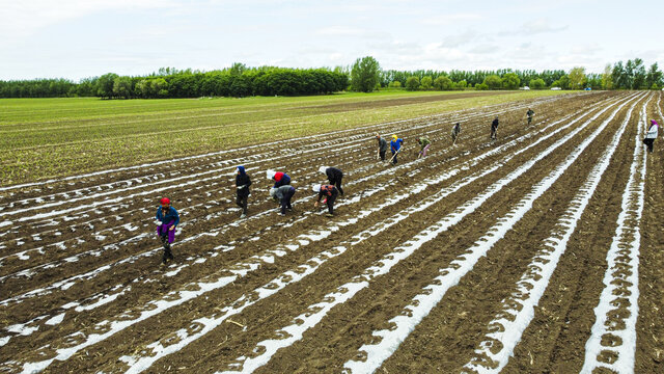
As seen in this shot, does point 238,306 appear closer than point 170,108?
Yes

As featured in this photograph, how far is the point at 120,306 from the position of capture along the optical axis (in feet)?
21.7

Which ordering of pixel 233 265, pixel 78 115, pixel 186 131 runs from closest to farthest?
pixel 233 265 → pixel 186 131 → pixel 78 115

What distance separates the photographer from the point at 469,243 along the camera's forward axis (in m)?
9.13

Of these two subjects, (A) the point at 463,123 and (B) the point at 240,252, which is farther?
(A) the point at 463,123

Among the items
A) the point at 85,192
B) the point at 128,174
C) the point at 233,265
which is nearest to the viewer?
the point at 233,265

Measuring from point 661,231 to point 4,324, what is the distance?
14463 mm

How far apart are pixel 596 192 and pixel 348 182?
29.0ft

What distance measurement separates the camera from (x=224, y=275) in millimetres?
7672

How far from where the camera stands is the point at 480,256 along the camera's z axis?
8.49 m

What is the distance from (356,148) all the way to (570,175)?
11151 mm

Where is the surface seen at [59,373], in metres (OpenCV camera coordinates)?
(-3.73, 2.55, 5.09)

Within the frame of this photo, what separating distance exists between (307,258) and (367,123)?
28.6m

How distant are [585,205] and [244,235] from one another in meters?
10.6

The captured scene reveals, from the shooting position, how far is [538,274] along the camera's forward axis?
7605mm

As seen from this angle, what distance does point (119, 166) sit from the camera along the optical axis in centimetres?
1747

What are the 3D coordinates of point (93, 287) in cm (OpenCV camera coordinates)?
(-463, 195, 722)

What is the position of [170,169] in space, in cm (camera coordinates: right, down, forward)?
(-734, -78, 1692)

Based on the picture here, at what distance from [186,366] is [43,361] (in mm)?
2097

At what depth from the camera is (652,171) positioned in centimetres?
1578

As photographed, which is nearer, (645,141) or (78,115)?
(645,141)

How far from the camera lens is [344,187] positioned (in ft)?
46.6

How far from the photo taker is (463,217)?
1093cm
